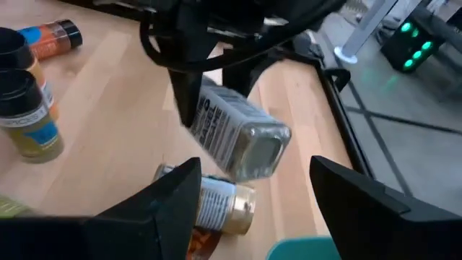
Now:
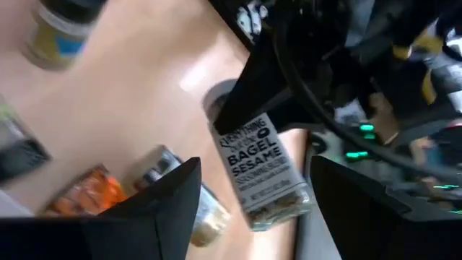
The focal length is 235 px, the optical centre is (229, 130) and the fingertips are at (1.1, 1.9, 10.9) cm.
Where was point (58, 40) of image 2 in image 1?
[30, 135]
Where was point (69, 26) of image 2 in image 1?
[28, 119]
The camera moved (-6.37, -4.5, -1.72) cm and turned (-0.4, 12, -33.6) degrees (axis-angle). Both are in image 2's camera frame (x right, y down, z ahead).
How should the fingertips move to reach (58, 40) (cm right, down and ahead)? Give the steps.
Match in image 1: (30, 135)
Lens distortion: small
Without the rotation = (30, 135) rotated by (0.4, -12, 33.6) degrees = (-30, -19)
Disparity in x = -30 - 58 = -88 px
Pixels from centre = -30 - 229 = -259 px
Depth = (focal length * move right - pixels from centre * move ahead) / disparity = (235 * (-6.37) - (-259) * (-1.72)) / (-88) = (-1496.95 - 445.48) / (-88) = -1942.43 / (-88) = 22.1 cm
Right of the camera: about -16.3 cm
Down from the camera: about -8.5 cm
From the fingertips = (right, down, depth) - fingertips = (-16.3, -8.5, 22.1) - (1.1, 1.9, 10.9) = (-17.4, -10.4, 11.2) cm
If I closed now, would that point be between the fingertips? no
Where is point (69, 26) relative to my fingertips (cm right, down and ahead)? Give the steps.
Match in image 1: (28, 119)
Lens distortion: small
Without the rotation = (28, 119) rotated by (0.4, -12, 33.6) degrees = (-21, -36)
Disparity in x = -21 - 69 = -90 px
Pixels from centre = -21 - 229 = -250 px
Depth = (focal length * move right - pixels from centre * move ahead) / disparity = (235 * (-6.37) - (-250) * (-1.72)) / (-90) = (-1496.95 - 430) / (-90) = -1926.95 / (-90) = 21.4 cm
Right of the camera: about -14.7 cm
Down from the camera: about -9.6 cm
From the fingertips = (right, down, depth) - fingertips = (-14.7, -9.6, 21.4) - (1.1, 1.9, 10.9) = (-15.8, -11.5, 10.5) cm
If I closed now, would that point be between the fingertips? no
